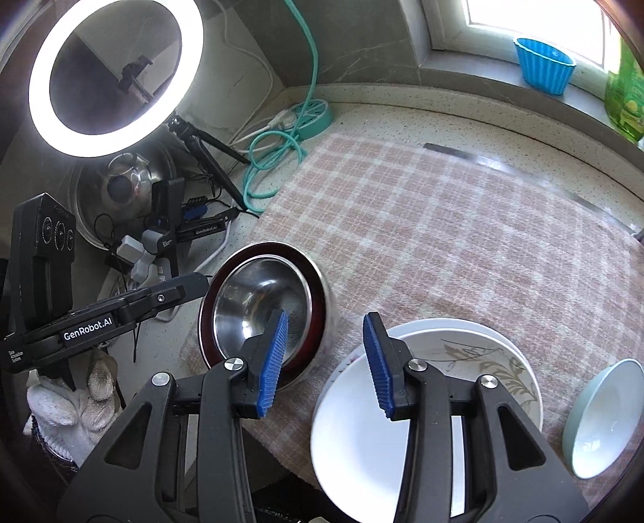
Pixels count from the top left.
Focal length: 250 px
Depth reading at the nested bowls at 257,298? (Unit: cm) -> approximately 24.6 cm
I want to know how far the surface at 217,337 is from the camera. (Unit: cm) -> approximately 21.9 cm
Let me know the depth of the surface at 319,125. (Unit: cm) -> approximately 43.8 cm
